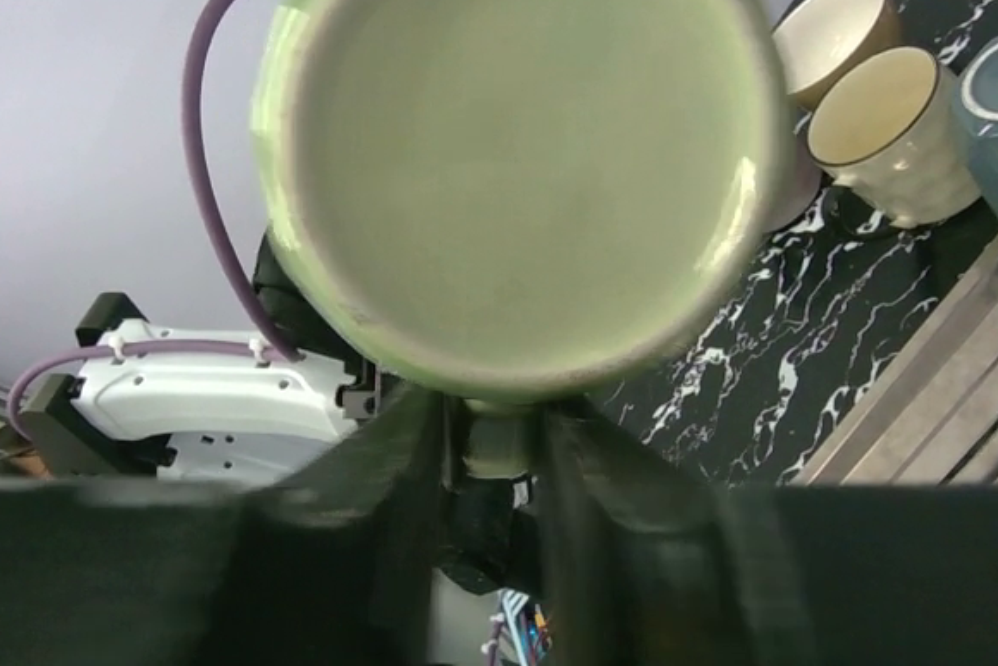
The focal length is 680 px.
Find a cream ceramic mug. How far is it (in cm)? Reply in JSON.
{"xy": [881, 135], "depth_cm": 40.2}
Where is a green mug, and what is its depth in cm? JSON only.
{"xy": [522, 131], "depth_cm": 9.2}
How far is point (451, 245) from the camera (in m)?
0.096
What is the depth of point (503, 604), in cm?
63.1
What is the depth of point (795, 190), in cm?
54.1
